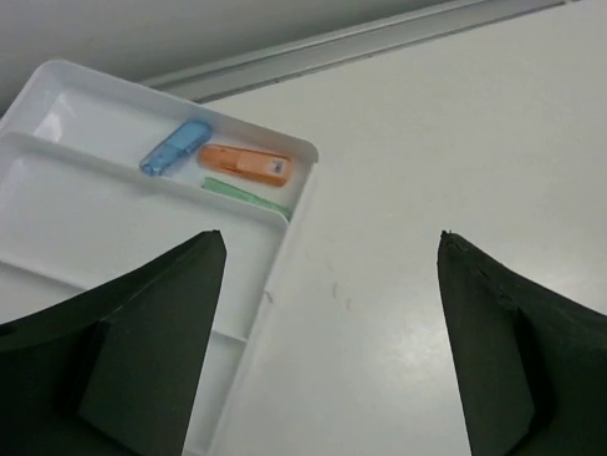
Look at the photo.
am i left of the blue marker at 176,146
nope
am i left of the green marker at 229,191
nope
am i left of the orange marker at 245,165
nope
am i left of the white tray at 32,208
nope
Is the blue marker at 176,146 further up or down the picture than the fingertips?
up
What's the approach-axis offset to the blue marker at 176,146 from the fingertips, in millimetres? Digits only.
228
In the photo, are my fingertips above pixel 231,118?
nope
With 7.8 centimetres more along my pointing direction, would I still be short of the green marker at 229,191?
yep
